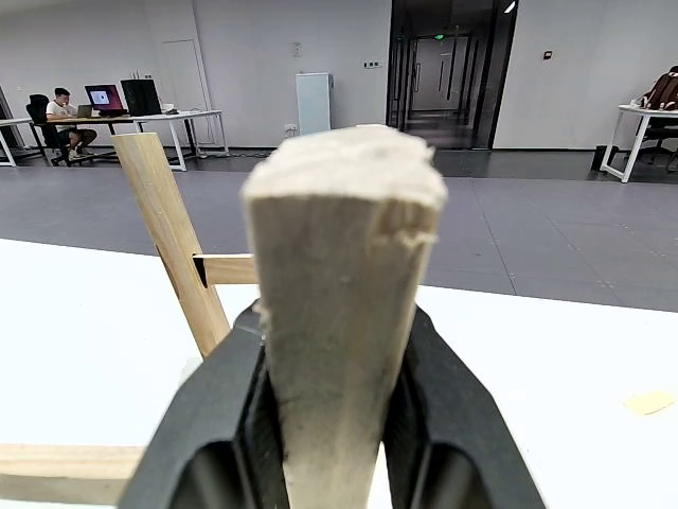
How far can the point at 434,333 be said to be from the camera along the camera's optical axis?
7.2 centimetres

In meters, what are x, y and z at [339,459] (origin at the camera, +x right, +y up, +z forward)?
(0.001, -0.042, 0.073)

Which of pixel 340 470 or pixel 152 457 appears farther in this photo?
pixel 340 470

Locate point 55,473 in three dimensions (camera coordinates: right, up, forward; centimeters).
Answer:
(-16.2, -11.5, 18.2)

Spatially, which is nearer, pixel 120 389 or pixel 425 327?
pixel 425 327

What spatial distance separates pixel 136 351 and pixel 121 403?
0.066 metres

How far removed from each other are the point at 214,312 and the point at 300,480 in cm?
20.6

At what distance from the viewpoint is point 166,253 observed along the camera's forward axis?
0.222m

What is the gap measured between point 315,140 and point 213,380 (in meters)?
0.051

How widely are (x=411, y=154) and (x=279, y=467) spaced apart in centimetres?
7.0

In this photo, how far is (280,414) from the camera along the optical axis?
0.067 meters

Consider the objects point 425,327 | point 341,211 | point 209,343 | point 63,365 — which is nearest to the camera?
point 341,211

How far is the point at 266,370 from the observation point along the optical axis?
0.210 ft

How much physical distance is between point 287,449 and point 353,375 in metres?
0.026

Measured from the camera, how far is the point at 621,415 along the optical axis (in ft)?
0.860

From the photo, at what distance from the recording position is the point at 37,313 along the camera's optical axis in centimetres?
40.4

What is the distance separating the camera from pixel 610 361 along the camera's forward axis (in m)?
0.311

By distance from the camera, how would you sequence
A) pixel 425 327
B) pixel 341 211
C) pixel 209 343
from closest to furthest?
pixel 341 211, pixel 425 327, pixel 209 343

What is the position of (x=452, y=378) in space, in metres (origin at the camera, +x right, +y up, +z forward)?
(0.022, -0.020, 0.062)

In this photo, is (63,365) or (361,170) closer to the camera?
(361,170)

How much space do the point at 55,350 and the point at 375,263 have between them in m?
0.435

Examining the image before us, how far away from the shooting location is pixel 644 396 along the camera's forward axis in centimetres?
27.5

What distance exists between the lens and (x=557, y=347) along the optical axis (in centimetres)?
32.8
